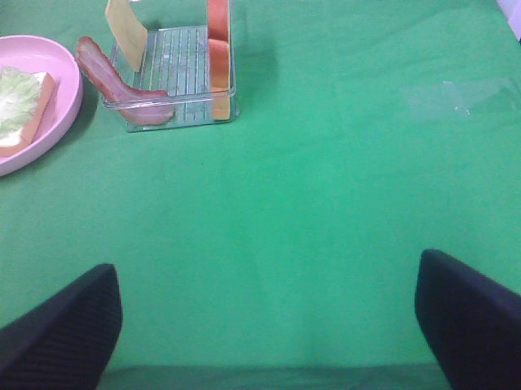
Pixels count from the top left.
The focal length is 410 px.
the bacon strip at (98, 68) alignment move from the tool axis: 14.7 cm to the left, then 3.2 cm up
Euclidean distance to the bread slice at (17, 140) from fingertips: 38.3 cm
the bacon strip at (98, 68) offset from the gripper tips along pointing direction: 30.4 cm
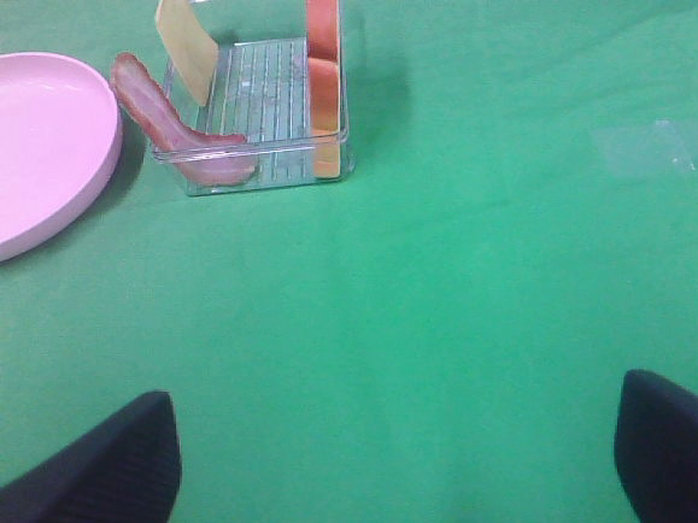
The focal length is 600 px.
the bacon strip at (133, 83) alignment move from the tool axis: 15.3 cm to the left, then 4.3 cm up
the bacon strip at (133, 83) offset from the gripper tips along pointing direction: 30.3 cm
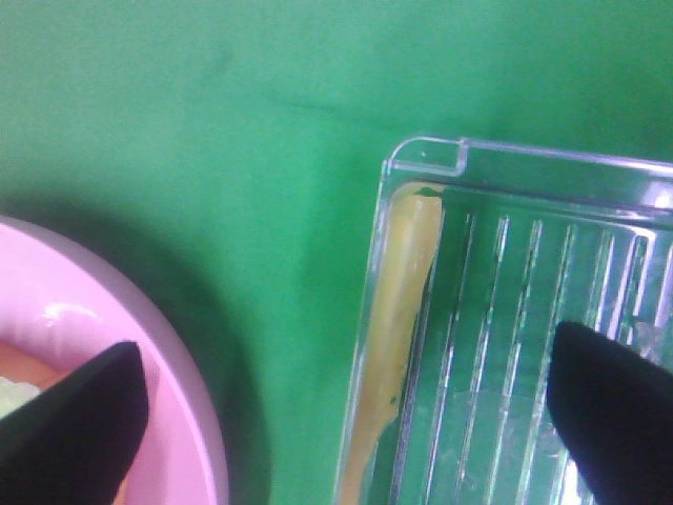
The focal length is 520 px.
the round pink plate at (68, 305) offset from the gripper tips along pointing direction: 9.0 cm
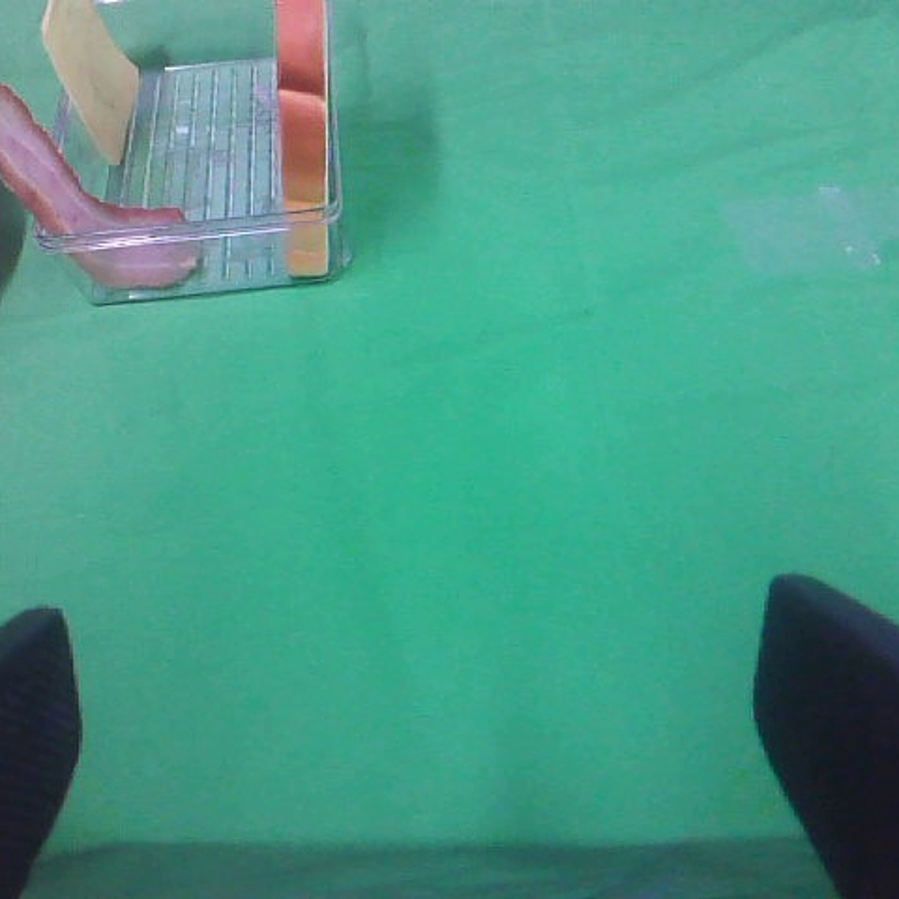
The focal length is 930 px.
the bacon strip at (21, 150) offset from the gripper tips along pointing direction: 30.5 cm
